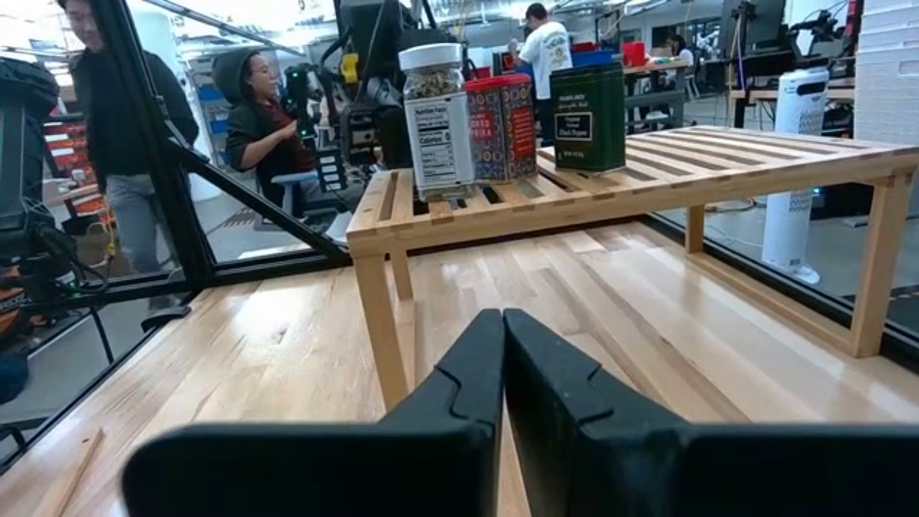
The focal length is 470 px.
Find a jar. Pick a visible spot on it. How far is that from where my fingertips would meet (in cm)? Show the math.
Where the fingertips would meet: at (504, 338), depth ≈ 10.9 cm
Jar: at (428, 62), depth ≈ 33.5 cm
Ahead = object depth - fingertip depth = 33.5 - 10.9 = 22.6 cm
Right of the fingertips ≈ -3.2 cm
Down from the fingertips ≈ -15.9 cm
Total distance = √(ahead² + right² + down²) = √(22.6² + (-3.2)² + (-15.9)²) = 27.8 cm
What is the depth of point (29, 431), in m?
0.433
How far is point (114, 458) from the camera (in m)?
0.379
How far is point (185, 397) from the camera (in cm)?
45.6
